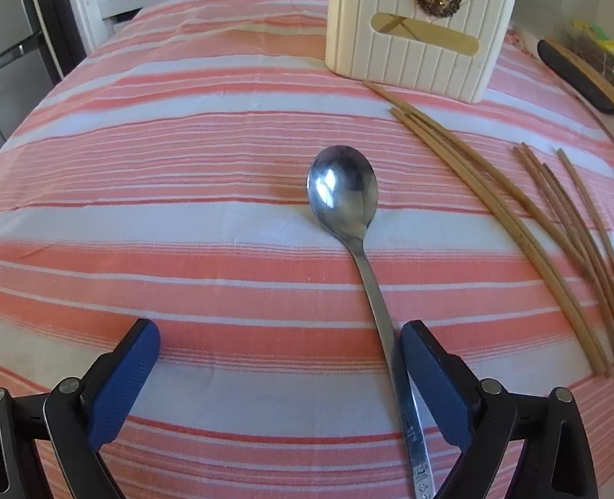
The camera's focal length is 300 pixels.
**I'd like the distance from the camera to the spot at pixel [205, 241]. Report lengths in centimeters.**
Its depth is about 13.3 centimeters.

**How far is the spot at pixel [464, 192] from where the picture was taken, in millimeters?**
That's 162 millimeters.

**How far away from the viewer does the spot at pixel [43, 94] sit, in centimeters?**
The depth is 51.1 centimeters.

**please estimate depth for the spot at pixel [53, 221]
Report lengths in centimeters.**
Estimated at 13.2 centimeters.

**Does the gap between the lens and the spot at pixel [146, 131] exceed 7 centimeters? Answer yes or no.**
yes

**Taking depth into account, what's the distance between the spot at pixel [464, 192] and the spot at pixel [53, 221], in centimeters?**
Around 25.4 centimeters.

